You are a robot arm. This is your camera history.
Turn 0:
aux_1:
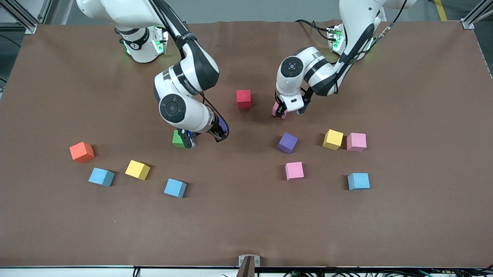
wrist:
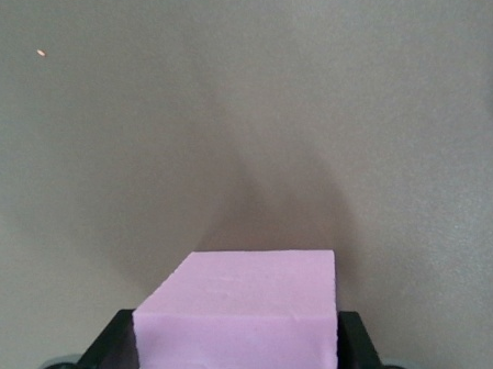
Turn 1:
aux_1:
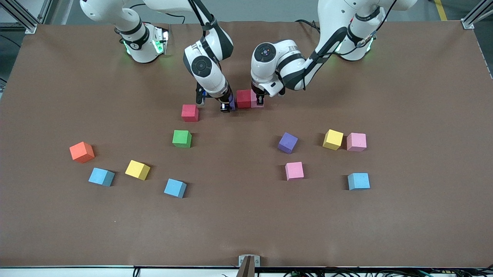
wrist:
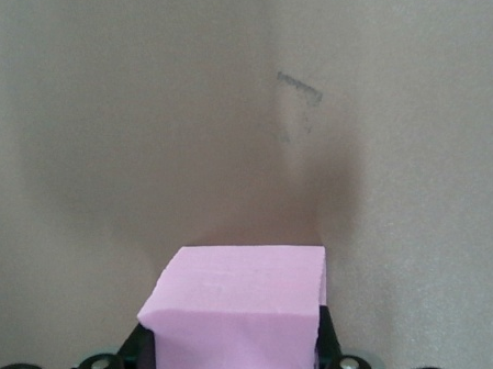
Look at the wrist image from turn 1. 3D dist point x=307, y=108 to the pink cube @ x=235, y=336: 9.2 centimeters
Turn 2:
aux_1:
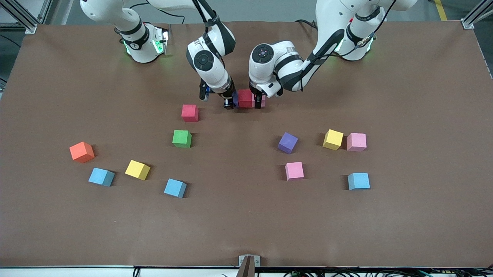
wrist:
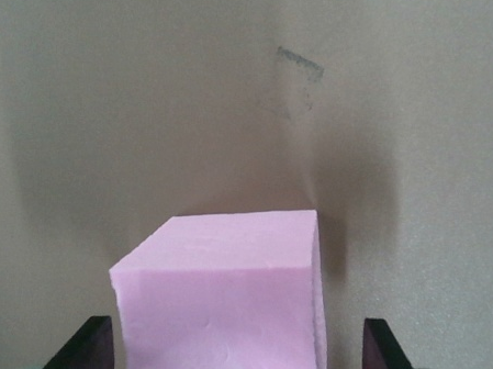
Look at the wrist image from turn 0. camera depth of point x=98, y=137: 18.7 centimeters
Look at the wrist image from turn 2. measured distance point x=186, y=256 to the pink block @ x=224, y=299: 1.9 centimeters
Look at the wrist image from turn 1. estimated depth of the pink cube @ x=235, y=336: 12.4 centimeters
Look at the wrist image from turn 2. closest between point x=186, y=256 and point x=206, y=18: point x=186, y=256
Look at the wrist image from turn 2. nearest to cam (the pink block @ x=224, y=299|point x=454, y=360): the pink block @ x=224, y=299
